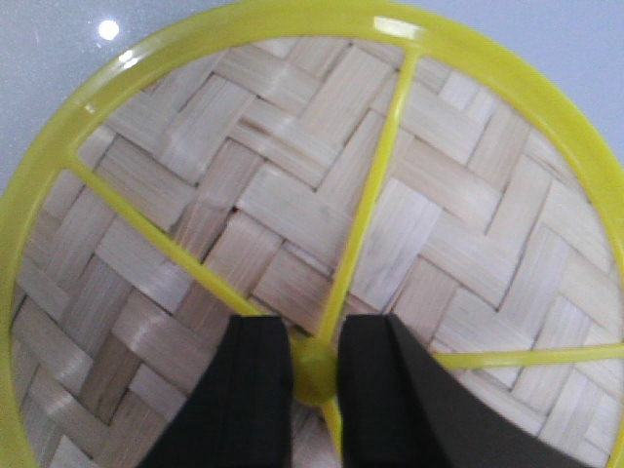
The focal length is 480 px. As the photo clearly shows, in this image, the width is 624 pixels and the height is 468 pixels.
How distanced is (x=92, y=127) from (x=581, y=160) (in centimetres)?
15.2

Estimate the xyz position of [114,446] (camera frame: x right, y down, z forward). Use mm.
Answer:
(-57, 66, 142)

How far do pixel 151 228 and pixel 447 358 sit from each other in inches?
3.60

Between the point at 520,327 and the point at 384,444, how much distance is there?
0.075 metres

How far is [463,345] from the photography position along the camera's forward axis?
5.31 inches

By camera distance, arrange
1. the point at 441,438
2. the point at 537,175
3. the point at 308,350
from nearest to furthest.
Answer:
1. the point at 441,438
2. the point at 308,350
3. the point at 537,175

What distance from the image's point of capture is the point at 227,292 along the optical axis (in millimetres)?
134

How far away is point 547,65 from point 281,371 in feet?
0.480

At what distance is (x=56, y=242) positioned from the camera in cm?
14.9

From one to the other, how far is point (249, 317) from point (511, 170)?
0.090 metres

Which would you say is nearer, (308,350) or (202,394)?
(202,394)

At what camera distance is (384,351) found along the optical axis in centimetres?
10.3

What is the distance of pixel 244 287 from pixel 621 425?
0.405 feet

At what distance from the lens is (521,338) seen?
0.454 feet

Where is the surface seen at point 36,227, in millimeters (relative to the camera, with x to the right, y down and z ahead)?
(-85, 2, 151)

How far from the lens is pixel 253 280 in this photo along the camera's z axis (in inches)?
5.24

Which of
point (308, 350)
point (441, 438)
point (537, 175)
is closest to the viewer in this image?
point (441, 438)

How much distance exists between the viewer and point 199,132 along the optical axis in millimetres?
144

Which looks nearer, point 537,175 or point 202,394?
point 202,394

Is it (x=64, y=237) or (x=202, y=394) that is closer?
(x=202, y=394)

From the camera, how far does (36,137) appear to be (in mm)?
154

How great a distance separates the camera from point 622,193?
0.150 m

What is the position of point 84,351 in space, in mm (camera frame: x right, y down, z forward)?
(-67, 38, 144)
